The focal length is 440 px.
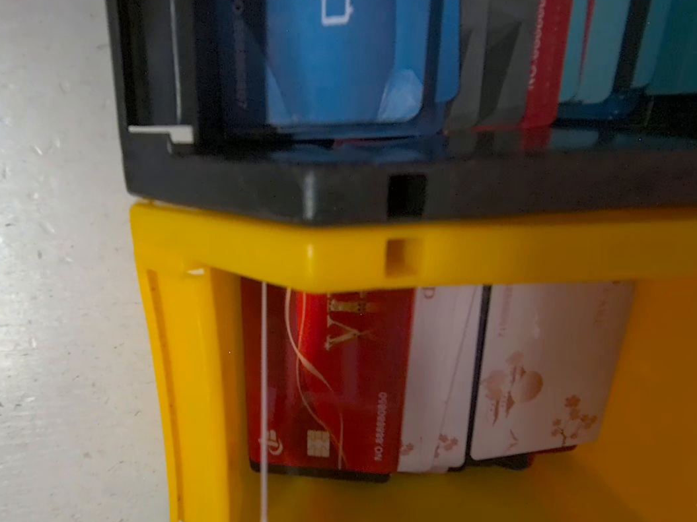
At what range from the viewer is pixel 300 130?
5.05 inches

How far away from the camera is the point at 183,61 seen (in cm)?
9.6

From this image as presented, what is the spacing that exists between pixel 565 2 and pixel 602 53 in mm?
18

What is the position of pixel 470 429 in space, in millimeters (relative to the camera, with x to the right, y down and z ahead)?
(45, 62, 176)

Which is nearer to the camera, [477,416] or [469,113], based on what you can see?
[469,113]

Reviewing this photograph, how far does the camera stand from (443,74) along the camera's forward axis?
13.5cm

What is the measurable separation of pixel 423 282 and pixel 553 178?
0.027m

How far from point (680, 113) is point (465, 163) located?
117mm

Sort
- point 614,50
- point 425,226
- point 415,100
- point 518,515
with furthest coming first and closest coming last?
point 518,515 > point 614,50 > point 415,100 > point 425,226

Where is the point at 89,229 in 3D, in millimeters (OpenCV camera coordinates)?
(-87, -10, 138)

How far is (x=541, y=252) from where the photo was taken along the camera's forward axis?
0.289 ft

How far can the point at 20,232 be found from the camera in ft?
0.432

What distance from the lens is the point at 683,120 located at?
0.161m

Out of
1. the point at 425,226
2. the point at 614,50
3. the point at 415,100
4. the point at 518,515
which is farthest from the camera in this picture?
the point at 518,515

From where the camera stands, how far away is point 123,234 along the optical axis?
14.1 centimetres

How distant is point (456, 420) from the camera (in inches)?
6.76

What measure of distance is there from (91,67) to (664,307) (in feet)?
0.645

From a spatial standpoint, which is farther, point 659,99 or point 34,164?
point 659,99

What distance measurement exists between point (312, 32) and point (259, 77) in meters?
0.017

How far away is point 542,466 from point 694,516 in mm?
48

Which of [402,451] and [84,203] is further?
[402,451]

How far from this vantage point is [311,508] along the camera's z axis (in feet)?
0.512

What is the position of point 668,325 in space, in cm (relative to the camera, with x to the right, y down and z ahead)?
(10.3, 2.1, 16.7)
